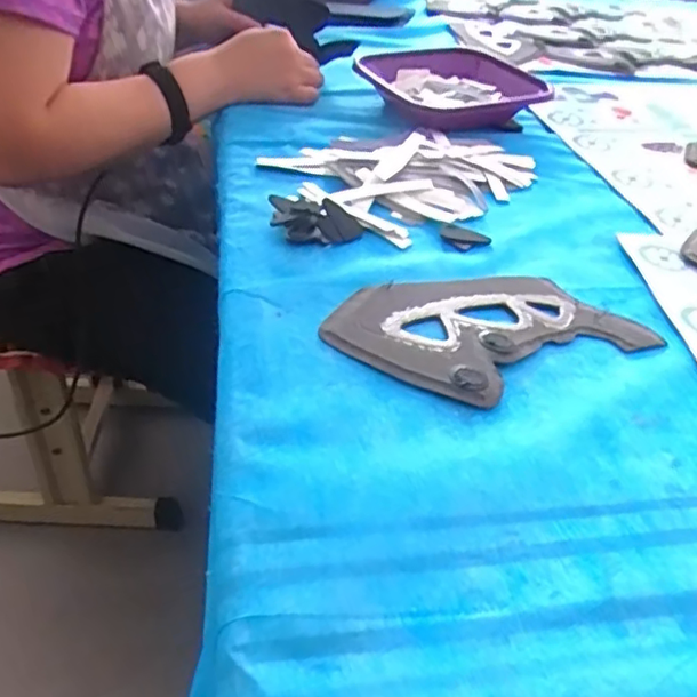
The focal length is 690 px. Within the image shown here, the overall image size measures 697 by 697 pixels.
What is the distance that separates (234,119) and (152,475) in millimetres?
785

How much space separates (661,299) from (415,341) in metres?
0.202

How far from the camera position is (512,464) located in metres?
0.373

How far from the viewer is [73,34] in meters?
0.665

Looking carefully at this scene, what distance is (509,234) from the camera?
0.573 m

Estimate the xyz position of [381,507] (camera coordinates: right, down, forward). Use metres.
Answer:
(0.016, 0.080, 0.347)

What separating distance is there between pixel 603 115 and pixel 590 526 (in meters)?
0.598

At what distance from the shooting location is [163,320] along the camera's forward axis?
0.858 meters

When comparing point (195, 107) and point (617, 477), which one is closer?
point (617, 477)

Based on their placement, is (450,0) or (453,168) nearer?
(453,168)

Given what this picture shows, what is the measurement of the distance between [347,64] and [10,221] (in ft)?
1.366

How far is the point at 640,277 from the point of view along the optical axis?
1.775 ft

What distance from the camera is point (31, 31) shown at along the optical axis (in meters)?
0.604

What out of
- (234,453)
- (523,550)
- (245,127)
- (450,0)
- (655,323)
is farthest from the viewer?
(450,0)

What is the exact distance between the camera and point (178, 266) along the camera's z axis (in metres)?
0.845

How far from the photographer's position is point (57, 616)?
1189 millimetres

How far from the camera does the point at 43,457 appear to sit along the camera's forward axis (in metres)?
1.120

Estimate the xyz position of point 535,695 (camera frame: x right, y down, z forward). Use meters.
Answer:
(0.075, 0.140, 0.278)

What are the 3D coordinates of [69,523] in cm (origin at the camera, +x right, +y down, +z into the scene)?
(-47.1, 29.6, 116.0)

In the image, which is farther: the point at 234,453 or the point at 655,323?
the point at 655,323

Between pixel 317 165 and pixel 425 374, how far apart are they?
0.986 ft

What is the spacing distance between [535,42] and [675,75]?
0.199 metres

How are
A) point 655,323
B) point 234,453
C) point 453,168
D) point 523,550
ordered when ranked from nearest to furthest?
1. point 523,550
2. point 234,453
3. point 655,323
4. point 453,168
